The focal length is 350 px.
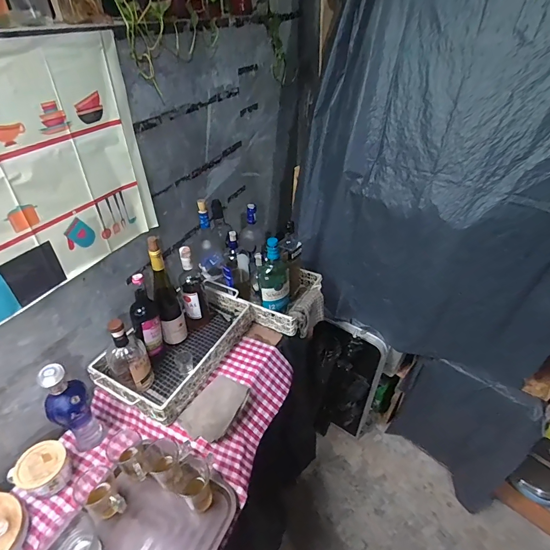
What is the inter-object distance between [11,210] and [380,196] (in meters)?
0.883

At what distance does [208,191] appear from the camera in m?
1.107

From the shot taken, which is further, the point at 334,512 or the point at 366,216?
the point at 334,512

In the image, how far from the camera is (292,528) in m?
1.239

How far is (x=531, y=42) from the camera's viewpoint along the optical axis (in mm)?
732

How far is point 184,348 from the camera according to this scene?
39.51 inches

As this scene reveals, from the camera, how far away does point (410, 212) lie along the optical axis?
966 millimetres

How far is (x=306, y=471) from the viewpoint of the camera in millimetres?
1368

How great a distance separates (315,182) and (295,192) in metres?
0.092

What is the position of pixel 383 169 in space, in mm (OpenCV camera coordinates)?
(310, -302, 994)

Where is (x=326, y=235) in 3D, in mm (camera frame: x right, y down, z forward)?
(176, -137, 1196)

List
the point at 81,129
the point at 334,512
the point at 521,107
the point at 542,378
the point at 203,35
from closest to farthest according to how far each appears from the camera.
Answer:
the point at 81,129, the point at 521,107, the point at 203,35, the point at 542,378, the point at 334,512

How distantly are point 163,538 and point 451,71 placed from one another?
1.214m

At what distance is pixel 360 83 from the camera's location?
0.956 m

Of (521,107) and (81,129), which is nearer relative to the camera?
(81,129)

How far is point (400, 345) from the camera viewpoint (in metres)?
1.234

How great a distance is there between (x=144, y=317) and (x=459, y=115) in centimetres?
92.8

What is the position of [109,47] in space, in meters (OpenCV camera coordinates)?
(-0.331, -0.456, 0.694)

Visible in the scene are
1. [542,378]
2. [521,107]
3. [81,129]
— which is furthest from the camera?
[542,378]

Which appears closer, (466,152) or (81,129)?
(81,129)

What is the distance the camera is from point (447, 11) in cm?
79.2

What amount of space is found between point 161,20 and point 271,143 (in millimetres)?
688

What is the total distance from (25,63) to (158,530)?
0.912 metres
